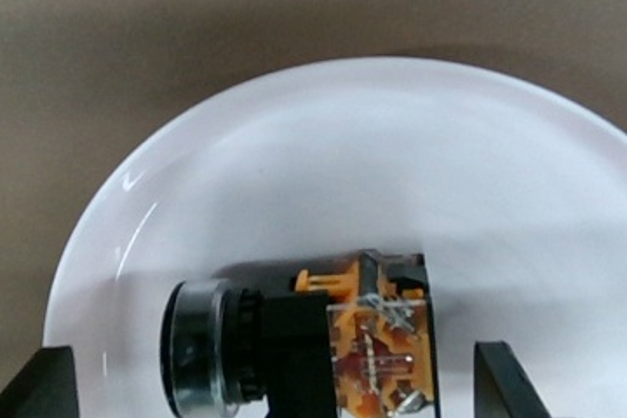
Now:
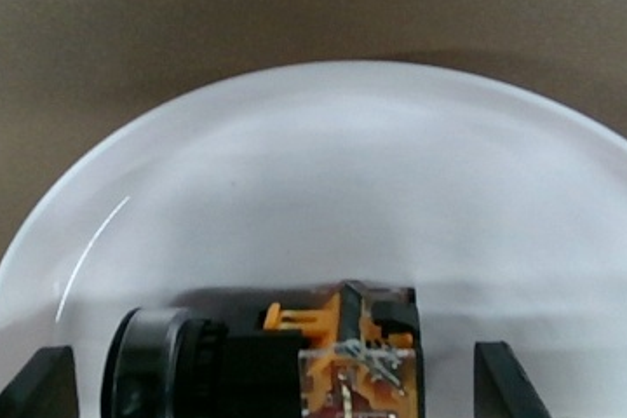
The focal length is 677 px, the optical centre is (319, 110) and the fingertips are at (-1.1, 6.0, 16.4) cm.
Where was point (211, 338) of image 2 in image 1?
[250, 302]
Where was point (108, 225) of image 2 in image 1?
[153, 212]
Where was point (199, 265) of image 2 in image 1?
[236, 241]
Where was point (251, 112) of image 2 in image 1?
[273, 107]
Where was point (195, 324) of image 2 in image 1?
[235, 292]
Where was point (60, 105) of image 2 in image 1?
[109, 109]
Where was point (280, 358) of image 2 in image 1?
[310, 315]
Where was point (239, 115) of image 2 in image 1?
[263, 111]
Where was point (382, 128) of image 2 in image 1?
[388, 115]
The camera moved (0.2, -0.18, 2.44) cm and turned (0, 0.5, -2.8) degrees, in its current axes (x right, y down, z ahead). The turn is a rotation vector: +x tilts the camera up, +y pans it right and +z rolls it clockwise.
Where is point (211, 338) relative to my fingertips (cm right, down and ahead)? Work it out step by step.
Match in image 1: (250, 302)
Lens distortion: small
Without the rotation = (250, 302) rotated by (0, -0.5, 2.8) degrees = (235, 298)
Disparity in y = 298 - 338 = -40 px
Pixels from centre = 298 - 110 = 188 px
Depth = (focal length * move down - pixels from centre * move ahead) / disparity = (677 * (-0.18) - 188 * 2.44) / (-40) = (-121.86 - 458.72) / (-40) = -580.58 / (-40) = 14.5 cm
Right of the camera = (x - centre x) * depth / focal length = (211 - 319) * 14.5 / 677 = -2.3 cm
Down from the camera = (y - centre y) * depth / focal length = (338 - 110) * 14.5 / 677 = 4.9 cm
Offset = (right, down, depth) - fingertips = (-2.3, 4.9, 14.5) - (-1.1, 6.0, 16.4) = (-1.2, -1.1, -1.9) cm
Between the fingers? maybe
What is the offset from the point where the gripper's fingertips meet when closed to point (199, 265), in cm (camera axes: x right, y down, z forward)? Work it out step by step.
Match in image 1: (236, 241)
Lens distortion: small
Without the rotation = (236, 241) rotated by (0, -0.5, 2.8) degrees = (224, 237)
Disparity in y = 237 - 265 = -28 px
Pixels from centre = 237 - 110 = 127 px
Depth = (focal length * move down - pixels from centre * move ahead) / disparity = (677 * (-0.18) - 127 * 2.44) / (-28) = (-121.86 - 309.88) / (-28) = -431.74 / (-28) = 15.4 cm
Right of the camera = (x - centre x) * depth / focal length = (199 - 319) * 15.4 / 677 = -2.7 cm
Down from the camera = (y - centre y) * depth / focal length = (265 - 110) * 15.4 / 677 = 3.5 cm
Offset = (right, down, depth) - fingertips = (-2.7, 3.5, 15.4) - (-1.1, 6.0, 16.4) = (-1.6, -2.5, -1.0) cm
Between the fingers? no
